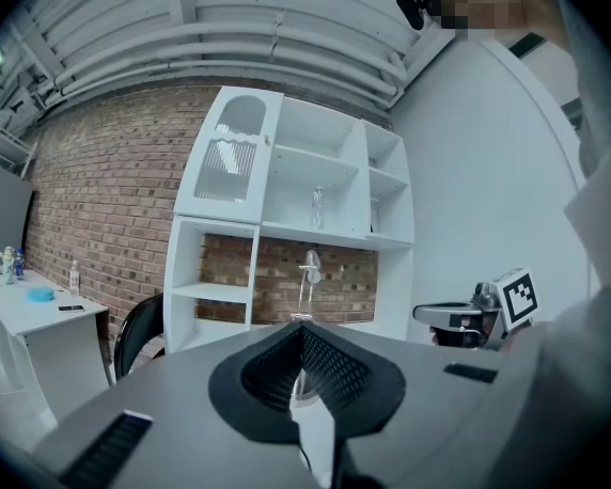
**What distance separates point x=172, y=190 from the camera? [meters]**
The z-distance from the camera to point x=172, y=190 is 0.688 meters.

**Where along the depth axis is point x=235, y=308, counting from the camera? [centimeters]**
From where the picture was taken, point x=235, y=308 is about 73.0 centimeters away.

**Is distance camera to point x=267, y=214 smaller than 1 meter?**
yes

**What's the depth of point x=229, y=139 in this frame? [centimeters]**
The camera is separated from point x=229, y=139 by 49.3 centimeters.

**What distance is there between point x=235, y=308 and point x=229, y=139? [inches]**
Going straight from point x=235, y=308 to point x=229, y=139 covers 29.6 inches.

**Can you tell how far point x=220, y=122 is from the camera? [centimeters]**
The camera is separated from point x=220, y=122 by 49.4 centimeters.

